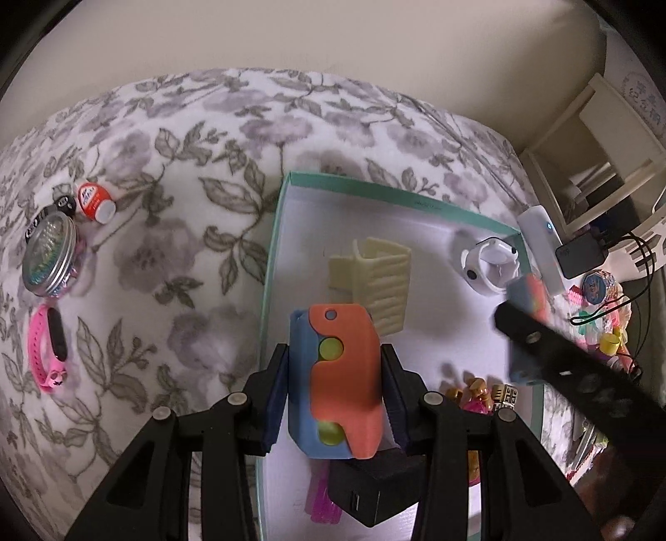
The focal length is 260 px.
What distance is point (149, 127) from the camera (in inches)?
7.15

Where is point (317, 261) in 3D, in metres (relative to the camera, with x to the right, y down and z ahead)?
(-0.010, -0.017, 0.173)

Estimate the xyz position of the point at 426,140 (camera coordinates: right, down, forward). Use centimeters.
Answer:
(11.5, -17.7, 25.9)

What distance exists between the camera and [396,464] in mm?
110

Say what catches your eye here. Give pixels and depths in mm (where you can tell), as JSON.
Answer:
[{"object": "round tin", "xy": [48, 258]}, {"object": "white ring-shaped gadget", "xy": [491, 266]}, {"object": "pink band", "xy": [48, 346]}, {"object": "bed", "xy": [187, 208], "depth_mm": 167}, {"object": "black plug adapter", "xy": [371, 487], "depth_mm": 91}, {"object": "teal-rimmed box", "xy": [271, 258], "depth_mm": 136}]

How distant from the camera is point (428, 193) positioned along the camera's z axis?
8.89 inches

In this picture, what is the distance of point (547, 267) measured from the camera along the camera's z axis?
0.23 meters

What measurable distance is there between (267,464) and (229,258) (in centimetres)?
13.6

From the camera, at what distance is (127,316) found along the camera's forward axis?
133 millimetres

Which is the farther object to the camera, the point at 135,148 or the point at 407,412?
the point at 135,148

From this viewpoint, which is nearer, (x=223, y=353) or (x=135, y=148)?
(x=223, y=353)

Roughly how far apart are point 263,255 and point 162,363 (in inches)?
3.97

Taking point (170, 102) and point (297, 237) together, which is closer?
point (297, 237)

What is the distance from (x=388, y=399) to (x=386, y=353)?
21 mm

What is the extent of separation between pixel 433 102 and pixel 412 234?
300 millimetres

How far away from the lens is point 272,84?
0.23 meters

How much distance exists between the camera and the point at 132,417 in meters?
0.11

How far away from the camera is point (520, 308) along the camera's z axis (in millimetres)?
115
